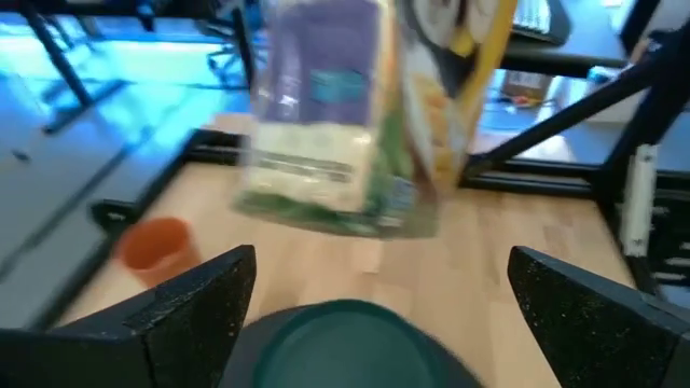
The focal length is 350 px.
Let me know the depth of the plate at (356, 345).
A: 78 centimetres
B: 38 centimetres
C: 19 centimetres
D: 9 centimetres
B

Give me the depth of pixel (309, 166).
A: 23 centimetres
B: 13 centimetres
B

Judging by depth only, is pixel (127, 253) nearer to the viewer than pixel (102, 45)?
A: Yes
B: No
A

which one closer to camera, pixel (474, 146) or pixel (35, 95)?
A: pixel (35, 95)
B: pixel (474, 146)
B

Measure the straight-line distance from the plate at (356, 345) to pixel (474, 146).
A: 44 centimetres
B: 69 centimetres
A

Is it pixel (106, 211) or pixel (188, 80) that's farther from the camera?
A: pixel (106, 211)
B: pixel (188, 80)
B

